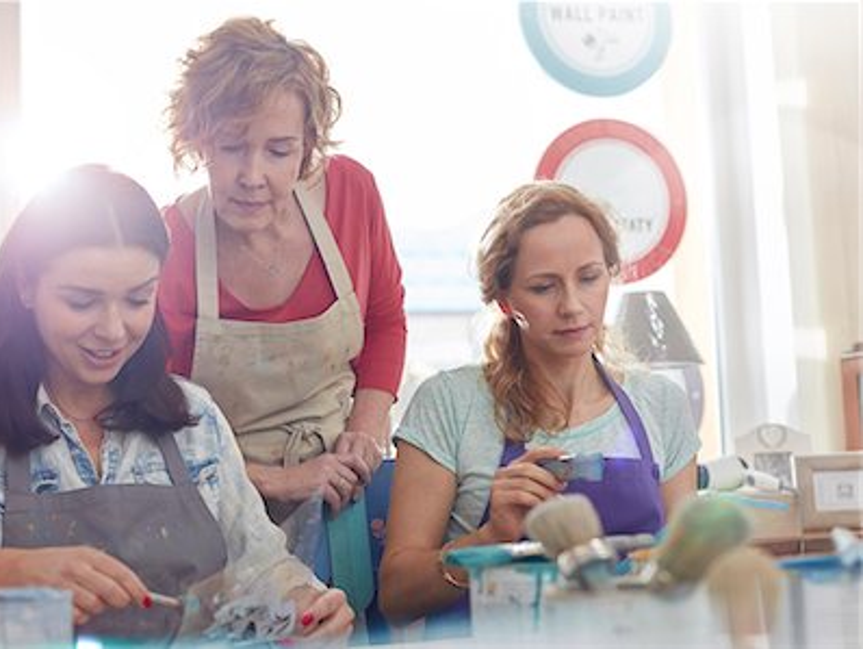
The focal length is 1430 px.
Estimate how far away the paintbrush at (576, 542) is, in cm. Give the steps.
Opposite edges: (550, 498), (596, 589)
Real size across the line of sight ≈ 5.2 cm
Size in pixels = sqrt((596 - 550)^2 + (589 - 498)^2) = 102 px
Depth = focal length * real size / size in pixels = 1430 * 5.2 / 102 = 72.9 cm
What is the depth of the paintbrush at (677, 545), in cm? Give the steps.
Opposite edges: (623, 588), (732, 499)
Real size across the line of sight ≈ 6.7 cm
Size in pixels = sqrt((732 - 623)^2 + (588 - 499)^2) = 141 px
Depth = focal length * real size / size in pixels = 1430 * 6.7 / 141 = 68.0 cm
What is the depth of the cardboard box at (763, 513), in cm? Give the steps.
Opposite edges: (733, 497), (796, 498)
Real size across the line of sight ≈ 8.3 cm
Size in pixels = sqrt((796 - 733)^2 + (498 - 497)^2) = 63 px
Depth = focal length * real size / size in pixels = 1430 * 8.3 / 63 = 188.4 cm
